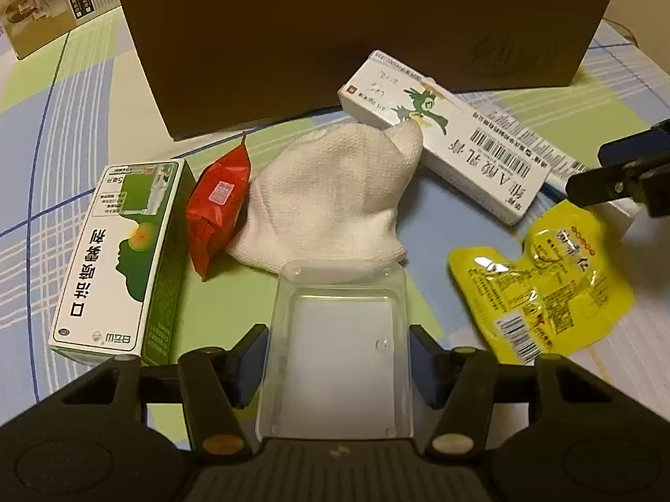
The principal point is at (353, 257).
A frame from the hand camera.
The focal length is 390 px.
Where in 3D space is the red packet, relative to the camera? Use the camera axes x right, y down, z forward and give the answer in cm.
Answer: (-5.6, -1.3, 17.6)
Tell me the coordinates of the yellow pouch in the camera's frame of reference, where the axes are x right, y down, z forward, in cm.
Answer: (10.4, 2.3, 17.9)
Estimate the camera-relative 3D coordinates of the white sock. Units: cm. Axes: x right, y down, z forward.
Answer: (-0.3, -1.8, 18.0)
